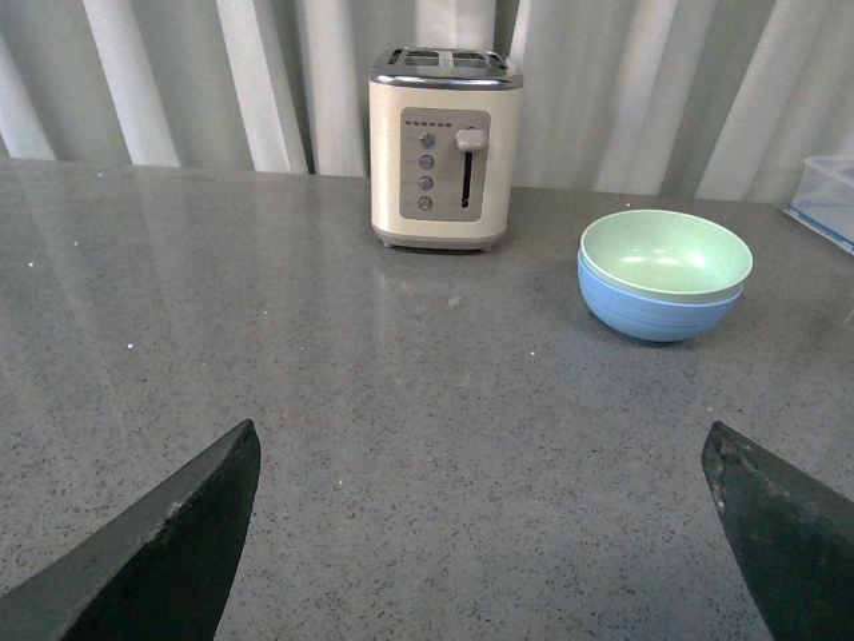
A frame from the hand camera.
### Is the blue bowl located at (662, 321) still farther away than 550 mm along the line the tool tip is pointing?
nope

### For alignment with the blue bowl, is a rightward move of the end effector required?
yep

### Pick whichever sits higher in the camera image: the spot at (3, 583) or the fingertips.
the fingertips

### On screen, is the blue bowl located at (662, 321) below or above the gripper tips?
above

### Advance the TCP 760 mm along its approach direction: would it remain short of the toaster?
nope

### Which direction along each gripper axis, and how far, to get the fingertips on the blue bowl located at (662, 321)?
174 mm right, 130 mm down and 280 mm forward

